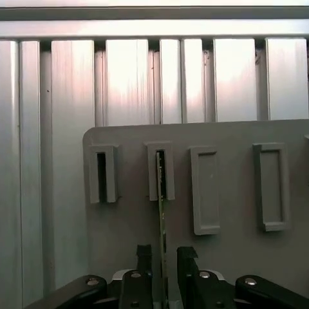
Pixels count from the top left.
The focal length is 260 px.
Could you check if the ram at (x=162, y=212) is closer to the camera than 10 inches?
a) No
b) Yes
b
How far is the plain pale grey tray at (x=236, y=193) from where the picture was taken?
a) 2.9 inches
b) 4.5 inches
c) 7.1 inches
c
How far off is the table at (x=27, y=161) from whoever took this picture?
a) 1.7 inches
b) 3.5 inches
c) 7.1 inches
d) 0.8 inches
c
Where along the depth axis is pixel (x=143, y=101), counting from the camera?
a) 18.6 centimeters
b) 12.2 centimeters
a
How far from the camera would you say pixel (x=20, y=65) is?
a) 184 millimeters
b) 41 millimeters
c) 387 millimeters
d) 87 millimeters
a
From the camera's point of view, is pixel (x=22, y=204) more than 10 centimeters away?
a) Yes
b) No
a
